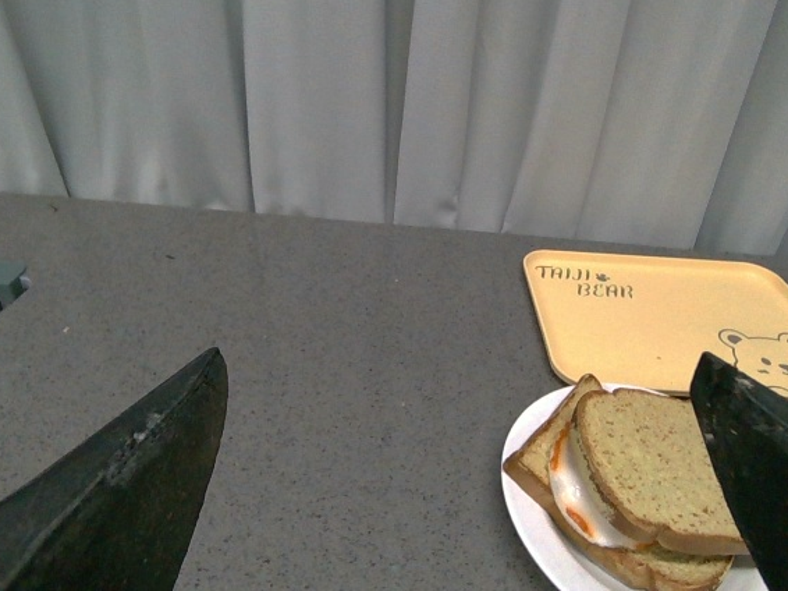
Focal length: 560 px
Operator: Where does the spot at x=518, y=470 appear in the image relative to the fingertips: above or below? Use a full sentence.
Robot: In the image, the spot at x=518, y=470 is below the fingertips.
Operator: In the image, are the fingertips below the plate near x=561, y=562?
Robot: No.
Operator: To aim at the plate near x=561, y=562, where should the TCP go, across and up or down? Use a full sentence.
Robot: The lateral and vertical move bringing the gripper in line with the plate near x=561, y=562 is 8.6cm right and 26.0cm down.
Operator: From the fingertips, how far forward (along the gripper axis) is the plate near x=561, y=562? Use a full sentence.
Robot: The plate near x=561, y=562 lies ahead of the gripper tips, along the gripper axis, by 12.3cm.
